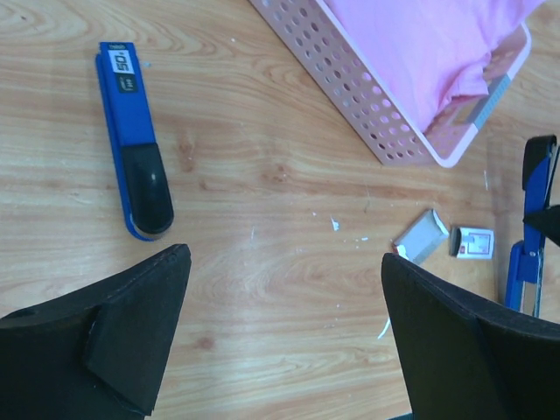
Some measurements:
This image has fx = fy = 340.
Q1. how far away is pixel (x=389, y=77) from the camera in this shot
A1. 33.3cm.

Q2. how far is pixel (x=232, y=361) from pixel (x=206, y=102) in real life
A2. 24.0cm.

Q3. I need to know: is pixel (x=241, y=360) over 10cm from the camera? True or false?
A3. True.

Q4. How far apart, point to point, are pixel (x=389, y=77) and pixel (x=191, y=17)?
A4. 19.3cm.

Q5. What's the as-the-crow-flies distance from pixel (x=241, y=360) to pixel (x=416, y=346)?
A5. 25.2cm.

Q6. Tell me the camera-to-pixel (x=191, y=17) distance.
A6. 30.2cm.

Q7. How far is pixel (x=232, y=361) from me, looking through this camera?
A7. 31.9cm.

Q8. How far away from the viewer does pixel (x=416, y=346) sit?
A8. 10.6cm.

